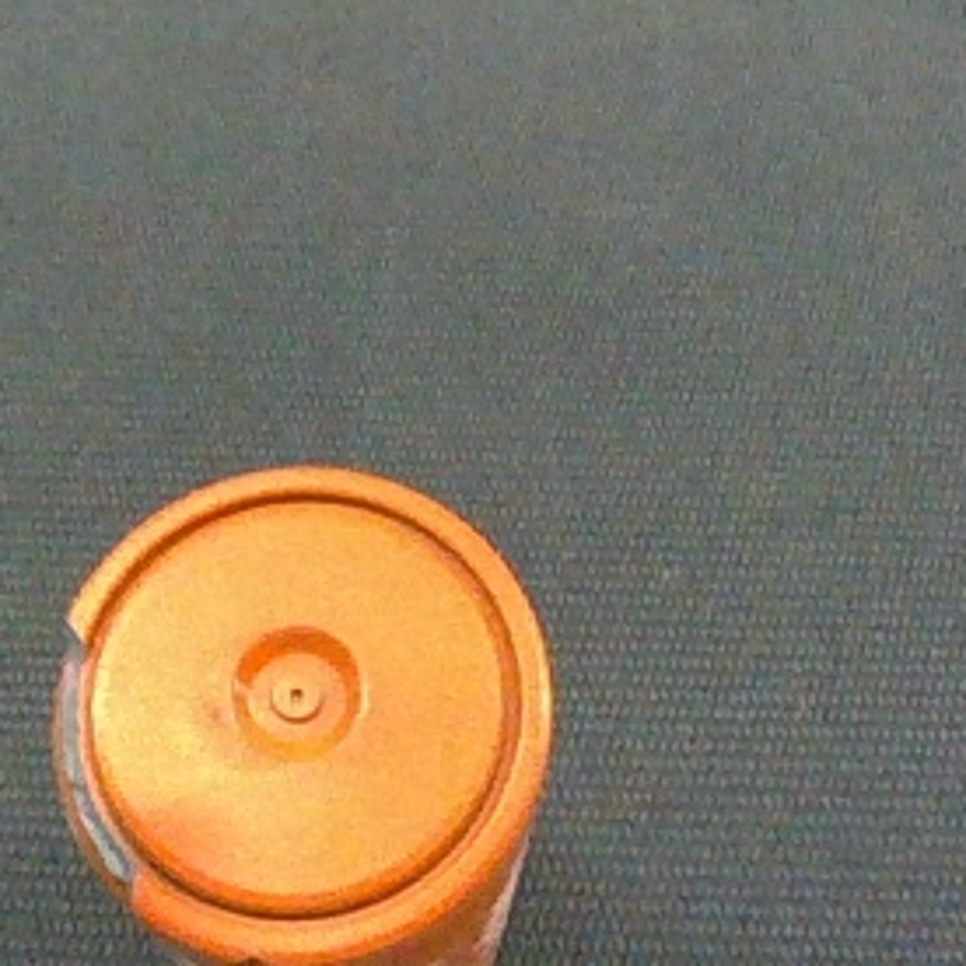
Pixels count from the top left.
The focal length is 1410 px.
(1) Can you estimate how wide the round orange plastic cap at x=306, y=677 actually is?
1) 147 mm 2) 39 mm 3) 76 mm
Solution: 2) 39 mm
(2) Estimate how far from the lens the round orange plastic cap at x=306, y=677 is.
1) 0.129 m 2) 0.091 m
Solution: 1) 0.129 m
